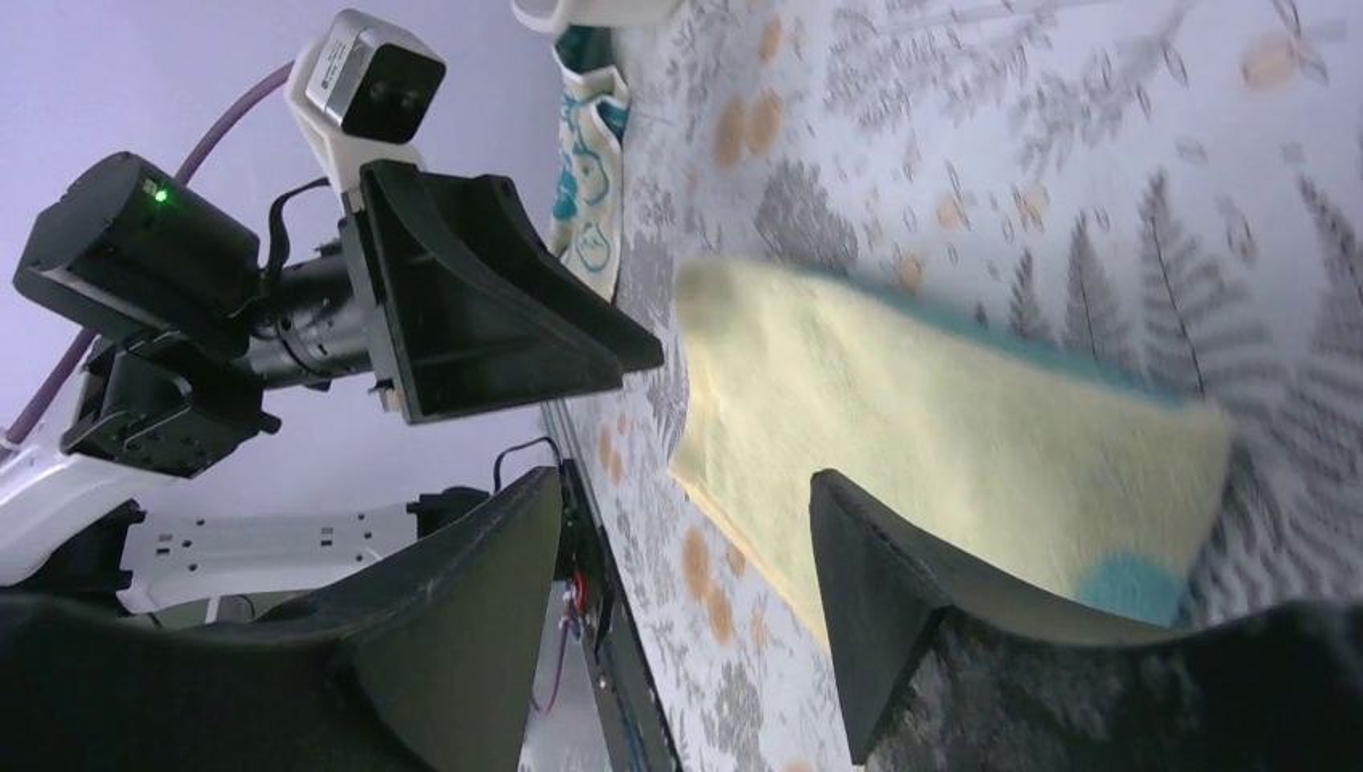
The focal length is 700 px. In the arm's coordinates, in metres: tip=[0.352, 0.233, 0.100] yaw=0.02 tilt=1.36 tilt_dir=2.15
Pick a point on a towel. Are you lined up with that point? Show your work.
Towel: pixel (1053, 467)
Going straight down, the gripper lands at: (965, 473)
Offset right in the image ≈ 0.028 m
Offset up in the image ≈ 0.001 m
Image right, in the arm's axes = (cos(yaw), sin(yaw)) = (cos(0.02), sin(0.02)) = (1.000, 0.020)
Image up, in the arm's axes = (-sin(yaw), cos(yaw)) = (-0.020, 1.000)
Move = offset right · image right + offset up · image up = 0.028 · (1.000, 0.020) + 0.001 · (-0.020, 1.000) = (0.028, 0.002) m
Target = tip + move = (0.352, 0.233) + (0.028, 0.002) = (0.380, 0.235) m
Distance to move = √(0.028² + 0.002²) = 0.028 m
Lined up (within 0.02 m)? 0.028 ≥ 0.02, so no
